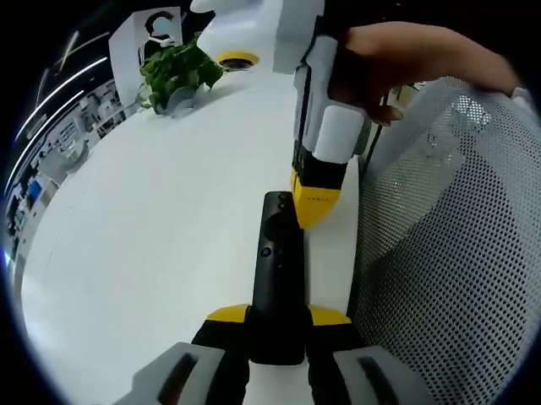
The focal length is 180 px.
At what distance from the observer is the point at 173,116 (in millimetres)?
414

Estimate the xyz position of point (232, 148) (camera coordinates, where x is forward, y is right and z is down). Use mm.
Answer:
(261, -74, -107)

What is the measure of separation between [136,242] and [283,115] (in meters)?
0.36

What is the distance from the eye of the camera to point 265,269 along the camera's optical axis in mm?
123

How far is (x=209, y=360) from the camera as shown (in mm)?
47

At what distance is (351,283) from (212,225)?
143mm

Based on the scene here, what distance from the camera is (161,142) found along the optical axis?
308 mm

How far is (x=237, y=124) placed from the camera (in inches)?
12.67

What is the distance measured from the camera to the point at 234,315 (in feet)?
0.29

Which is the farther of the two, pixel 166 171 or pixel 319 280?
pixel 166 171

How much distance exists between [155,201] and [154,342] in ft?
0.58

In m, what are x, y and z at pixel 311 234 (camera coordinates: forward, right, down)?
(0.164, 0.029, 0.017)

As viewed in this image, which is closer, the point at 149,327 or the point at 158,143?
the point at 149,327

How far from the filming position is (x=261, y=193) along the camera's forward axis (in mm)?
199

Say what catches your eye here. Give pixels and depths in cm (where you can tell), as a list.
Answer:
- white table (152,229): 17.1 cm
- potted plant (173,72)
- black remote (277,274): 11.9 cm

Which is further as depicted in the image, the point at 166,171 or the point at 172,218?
the point at 166,171

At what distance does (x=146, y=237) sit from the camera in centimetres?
16.4

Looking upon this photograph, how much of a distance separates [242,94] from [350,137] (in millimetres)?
593
